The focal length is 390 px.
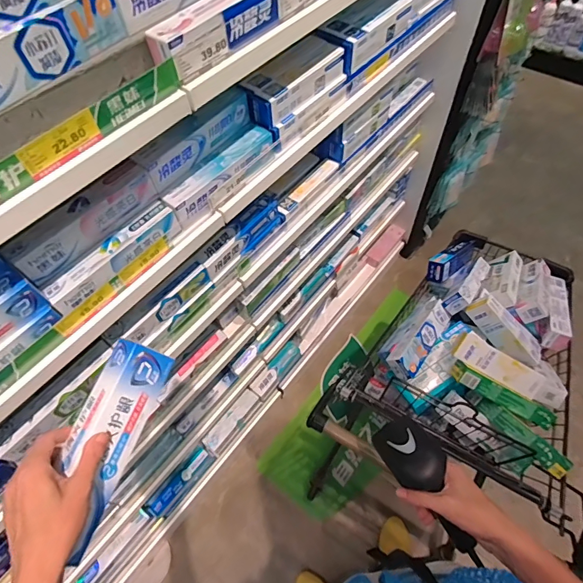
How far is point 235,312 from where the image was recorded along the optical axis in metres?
1.082

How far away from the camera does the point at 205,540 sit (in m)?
1.344

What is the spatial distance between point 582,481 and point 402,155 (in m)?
1.257

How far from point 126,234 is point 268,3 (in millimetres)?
391

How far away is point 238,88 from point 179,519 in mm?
1345

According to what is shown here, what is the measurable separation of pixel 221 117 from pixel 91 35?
0.251m

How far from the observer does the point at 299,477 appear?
1408 millimetres

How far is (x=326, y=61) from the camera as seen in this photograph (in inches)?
29.89

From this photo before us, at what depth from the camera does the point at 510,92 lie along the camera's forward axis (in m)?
1.298

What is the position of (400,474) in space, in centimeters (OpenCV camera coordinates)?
(13.8, 23.2, 48.8)

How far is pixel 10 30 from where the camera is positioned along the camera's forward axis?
39.9cm

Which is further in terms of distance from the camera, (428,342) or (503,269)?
(503,269)

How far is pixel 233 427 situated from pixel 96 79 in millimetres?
1115

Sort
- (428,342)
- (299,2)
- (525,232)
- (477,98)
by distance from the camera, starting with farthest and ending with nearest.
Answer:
(525,232) → (477,98) → (428,342) → (299,2)

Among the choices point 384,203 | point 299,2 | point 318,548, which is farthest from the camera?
point 384,203

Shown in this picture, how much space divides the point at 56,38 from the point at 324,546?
1.476 m

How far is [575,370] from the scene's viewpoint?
148.0cm

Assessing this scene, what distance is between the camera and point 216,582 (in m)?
1.275

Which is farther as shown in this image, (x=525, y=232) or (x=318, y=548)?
(x=525, y=232)

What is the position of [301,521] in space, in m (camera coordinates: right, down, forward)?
(0.035, 0.803, 1.348)

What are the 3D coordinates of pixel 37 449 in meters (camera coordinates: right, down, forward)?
(-0.254, 0.158, 0.390)

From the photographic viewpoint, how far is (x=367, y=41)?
79.0cm
